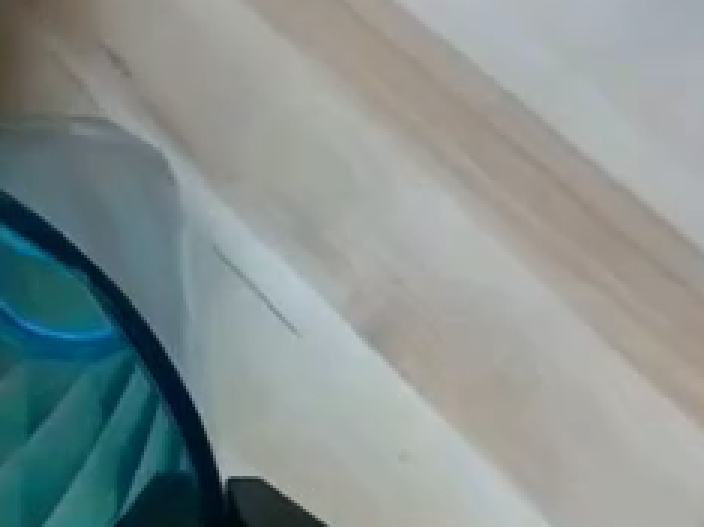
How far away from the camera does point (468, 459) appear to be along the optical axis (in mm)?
272

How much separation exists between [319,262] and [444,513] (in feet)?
0.251

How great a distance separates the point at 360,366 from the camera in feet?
0.898

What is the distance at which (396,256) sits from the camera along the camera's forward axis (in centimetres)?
27.7

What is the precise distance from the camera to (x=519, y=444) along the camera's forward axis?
272 mm

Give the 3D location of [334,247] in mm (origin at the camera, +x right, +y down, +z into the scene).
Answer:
(-6, -4, 277)

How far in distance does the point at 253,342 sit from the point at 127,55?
0.302ft

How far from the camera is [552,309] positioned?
0.277m

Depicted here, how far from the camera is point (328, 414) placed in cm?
27.2

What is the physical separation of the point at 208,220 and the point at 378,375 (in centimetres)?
6.4

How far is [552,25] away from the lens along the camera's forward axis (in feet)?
0.937

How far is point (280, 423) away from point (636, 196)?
111 mm

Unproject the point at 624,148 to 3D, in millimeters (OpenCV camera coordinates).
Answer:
(69, -29, 282)

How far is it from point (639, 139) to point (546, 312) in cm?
5.1

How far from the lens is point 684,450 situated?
0.897 ft

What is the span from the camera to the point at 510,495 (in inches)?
10.67

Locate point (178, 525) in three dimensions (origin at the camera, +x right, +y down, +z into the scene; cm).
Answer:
(-1.6, 2.4, 8.7)

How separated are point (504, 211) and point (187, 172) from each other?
8.7 cm
